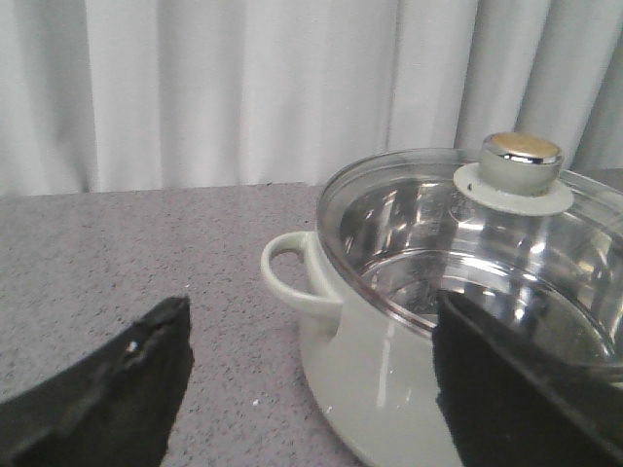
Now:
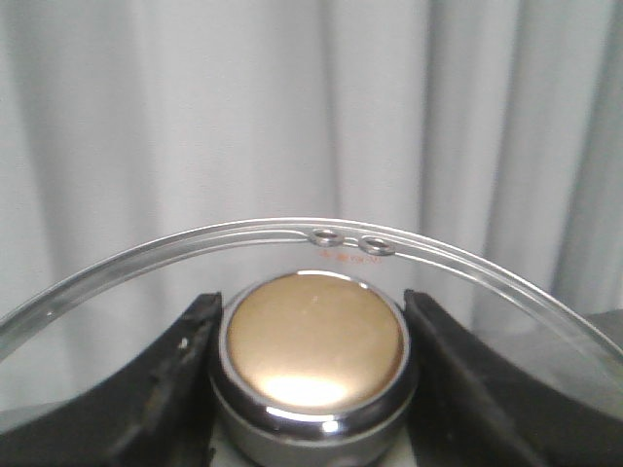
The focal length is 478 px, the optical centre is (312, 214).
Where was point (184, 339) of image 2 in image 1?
on the gripper
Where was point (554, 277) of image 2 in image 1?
[585, 131]
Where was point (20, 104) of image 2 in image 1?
out of view
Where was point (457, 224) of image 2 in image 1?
[500, 66]
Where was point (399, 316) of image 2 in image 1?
moved
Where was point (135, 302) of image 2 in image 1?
[218, 115]
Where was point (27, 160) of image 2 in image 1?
out of view
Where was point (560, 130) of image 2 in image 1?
out of view
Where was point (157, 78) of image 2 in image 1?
out of view
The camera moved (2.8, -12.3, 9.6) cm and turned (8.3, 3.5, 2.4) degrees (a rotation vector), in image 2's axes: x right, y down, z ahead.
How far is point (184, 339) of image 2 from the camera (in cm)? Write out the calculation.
Same point in image 1: it moves with the camera, so can't triangulate
Depth by eye ≈ 8.8 cm
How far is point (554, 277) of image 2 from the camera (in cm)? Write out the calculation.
Same point in image 1: (585, 131)
Lens distortion: small
Without the rotation = (585, 131) rotated by (-8.3, -3.5, -2.4) degrees = (542, 192)
Disparity in y = 192 - 277 = -85 px
Pixels from centre = 192 - 214 = -22 px
Depth = (focal length × move down - pixels from centre × move ahead) / disparity = (478 × (-12.3) - (-22) × 9.6) / (-85) = (-5879.4 - (-211.2)) / (-85) = -5668.2 / (-85) = 66.7 cm
